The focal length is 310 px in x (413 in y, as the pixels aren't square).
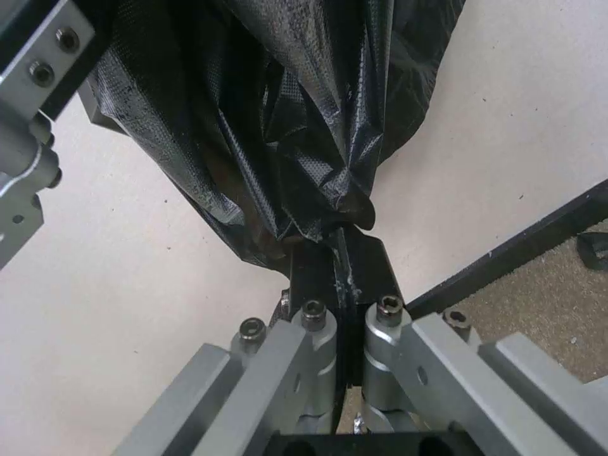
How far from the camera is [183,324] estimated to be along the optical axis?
56.2 cm

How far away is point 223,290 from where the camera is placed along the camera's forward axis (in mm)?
517

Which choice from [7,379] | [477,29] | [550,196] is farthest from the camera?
[7,379]

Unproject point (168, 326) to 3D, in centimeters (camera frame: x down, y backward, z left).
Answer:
(14.0, -56.4, 25.5)

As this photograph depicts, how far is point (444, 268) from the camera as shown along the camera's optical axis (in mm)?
525

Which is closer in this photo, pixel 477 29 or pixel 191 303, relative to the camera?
pixel 477 29

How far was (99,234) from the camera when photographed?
0.435 m

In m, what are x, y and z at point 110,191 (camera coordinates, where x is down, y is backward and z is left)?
(-0.034, -0.397, 0.256)

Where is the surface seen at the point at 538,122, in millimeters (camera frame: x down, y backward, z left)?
(-98, -379, -294)

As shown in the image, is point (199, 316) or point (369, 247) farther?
point (199, 316)

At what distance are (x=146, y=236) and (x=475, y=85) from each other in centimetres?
45.7

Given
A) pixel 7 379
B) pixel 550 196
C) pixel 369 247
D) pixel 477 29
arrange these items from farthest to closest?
pixel 7 379 > pixel 550 196 > pixel 477 29 > pixel 369 247

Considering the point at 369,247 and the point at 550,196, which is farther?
the point at 550,196

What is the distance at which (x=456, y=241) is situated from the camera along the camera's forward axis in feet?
1.608

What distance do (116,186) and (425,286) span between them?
504 millimetres

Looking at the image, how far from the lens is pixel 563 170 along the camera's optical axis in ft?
1.386

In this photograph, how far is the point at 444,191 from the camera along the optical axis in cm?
43.1

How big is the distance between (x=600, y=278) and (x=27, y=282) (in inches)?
34.51

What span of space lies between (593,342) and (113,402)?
928mm

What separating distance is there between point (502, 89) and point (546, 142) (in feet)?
0.343

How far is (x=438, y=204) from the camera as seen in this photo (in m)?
0.444

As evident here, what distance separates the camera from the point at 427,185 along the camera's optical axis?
423mm

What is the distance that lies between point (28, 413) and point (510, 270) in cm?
106.5
